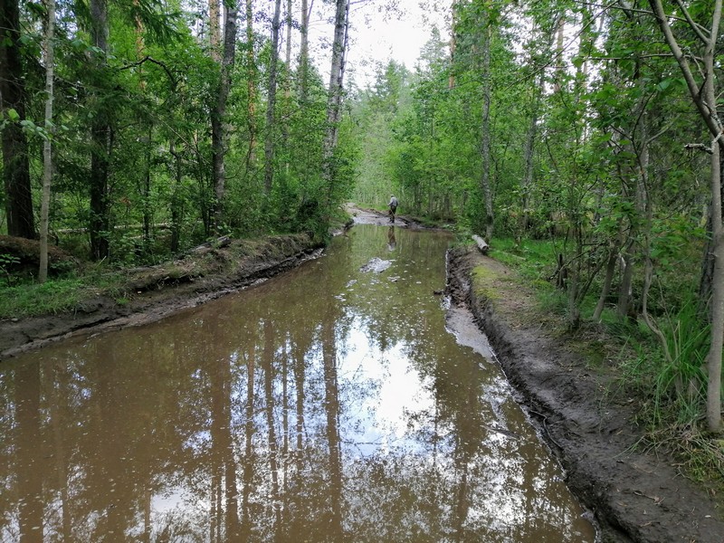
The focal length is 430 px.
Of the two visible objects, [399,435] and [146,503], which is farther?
[399,435]

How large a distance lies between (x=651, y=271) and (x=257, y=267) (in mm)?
9277

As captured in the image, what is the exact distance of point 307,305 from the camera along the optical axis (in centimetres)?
926

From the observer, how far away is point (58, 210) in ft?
28.5

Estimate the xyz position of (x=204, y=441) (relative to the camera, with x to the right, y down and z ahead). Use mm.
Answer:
(-1563, 1680, 4211)

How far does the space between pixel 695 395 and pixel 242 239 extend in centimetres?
1063

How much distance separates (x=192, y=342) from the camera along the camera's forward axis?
6.89m

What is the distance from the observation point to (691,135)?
15.6 ft

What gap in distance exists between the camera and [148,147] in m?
9.62

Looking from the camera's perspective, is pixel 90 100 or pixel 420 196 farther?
pixel 420 196

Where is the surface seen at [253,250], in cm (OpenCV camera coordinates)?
(-302, -59, 1186)

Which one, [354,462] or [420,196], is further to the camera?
[420,196]

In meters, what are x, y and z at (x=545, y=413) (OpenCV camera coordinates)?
(2.06, 1.59, 4.79)

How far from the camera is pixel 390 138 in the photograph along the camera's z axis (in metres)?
40.5

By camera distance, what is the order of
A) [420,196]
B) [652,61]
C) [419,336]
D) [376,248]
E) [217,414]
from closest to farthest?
[652,61] < [217,414] < [419,336] < [376,248] < [420,196]

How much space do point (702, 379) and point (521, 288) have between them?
5.34 meters

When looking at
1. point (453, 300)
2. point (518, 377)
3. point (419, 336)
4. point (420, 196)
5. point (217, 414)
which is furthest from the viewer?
point (420, 196)

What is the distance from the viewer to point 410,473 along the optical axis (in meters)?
3.89

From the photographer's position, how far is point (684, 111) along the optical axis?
425cm

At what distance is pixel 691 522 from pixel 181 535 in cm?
352

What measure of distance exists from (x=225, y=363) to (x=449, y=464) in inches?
139

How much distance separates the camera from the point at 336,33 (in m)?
15.4

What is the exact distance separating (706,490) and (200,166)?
446 inches
